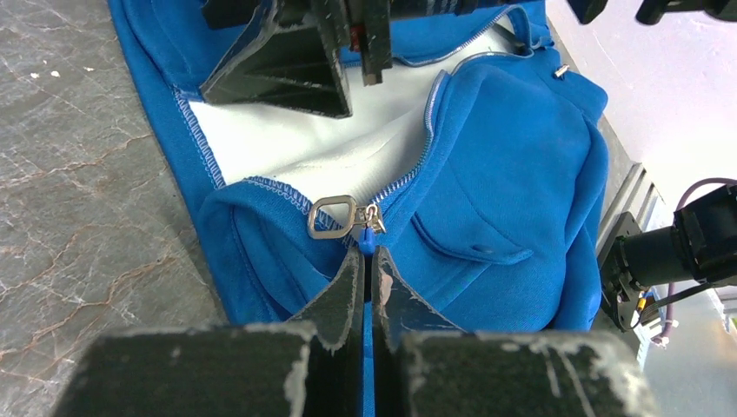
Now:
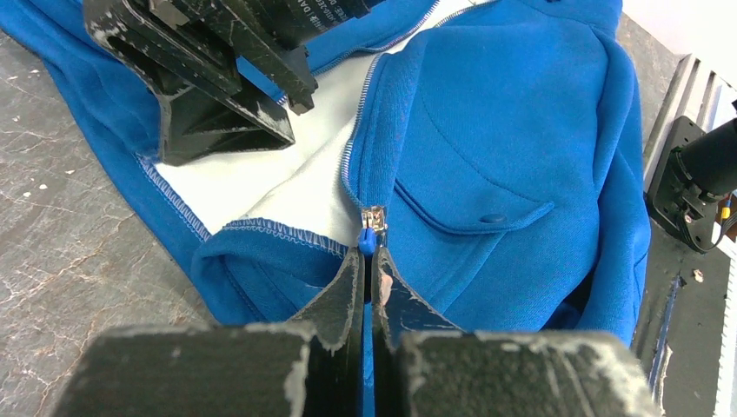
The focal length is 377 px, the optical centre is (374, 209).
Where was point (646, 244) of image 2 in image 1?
[596, 307]
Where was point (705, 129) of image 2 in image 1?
[641, 229]
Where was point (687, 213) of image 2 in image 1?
[619, 293]
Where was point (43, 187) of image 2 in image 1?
[55, 74]
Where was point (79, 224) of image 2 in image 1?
[85, 127]
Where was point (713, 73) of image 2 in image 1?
[652, 184]
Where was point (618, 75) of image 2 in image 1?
[596, 159]
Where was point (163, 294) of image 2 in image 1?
[158, 229]
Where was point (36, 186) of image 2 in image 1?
[48, 70]
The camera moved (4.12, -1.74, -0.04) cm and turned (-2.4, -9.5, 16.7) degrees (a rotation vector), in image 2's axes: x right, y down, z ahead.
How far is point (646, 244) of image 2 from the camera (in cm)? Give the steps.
Same point in image 1: (596, 307)
Lens distortion: small
Corrected for the turn = (596, 307) rotated by (2.4, 9.5, -16.7) degrees = (708, 216)
Shift in x = 708 - 646 = 62 px
Pixels from centre = 708 - 374 = 334 px
Depth = (focal length * move right - pixels from centre * move ahead) / shift = (377 * 4.12 - 334 * (-0.04)) / 62 = (1553.24 - (-13.36)) / 62 = 1566.6 / 62 = 25.3 cm
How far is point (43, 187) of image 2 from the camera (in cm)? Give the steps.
Same point in image 1: (55, 74)
Lens distortion: small
Corrected for the turn = (55, 74) rotated by (2.4, 9.5, -16.7) degrees = (123, 152)
Shift in x = 123 - 43 = 80 px
Pixels from centre = 123 - 374 = -251 px
Depth = (focal length * move right - pixels from centre * move ahead) / shift = (377 * 4.12 - (-251) * (-0.04)) / 80 = (1553.24 - 10.04) / 80 = 1543.2 / 80 = 19.3 cm
